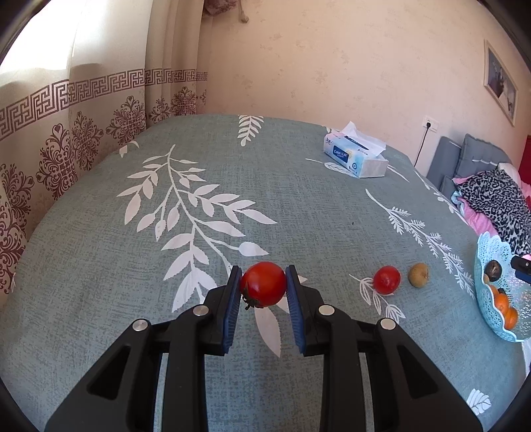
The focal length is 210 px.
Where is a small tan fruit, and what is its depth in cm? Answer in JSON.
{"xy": [419, 275], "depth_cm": 17.3}
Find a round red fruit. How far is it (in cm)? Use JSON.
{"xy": [262, 285], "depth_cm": 10.7}
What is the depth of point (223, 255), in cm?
19.1
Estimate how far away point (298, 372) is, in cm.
11.5
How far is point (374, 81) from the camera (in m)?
0.892
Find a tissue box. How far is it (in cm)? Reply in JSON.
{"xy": [349, 152], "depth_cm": 36.5}
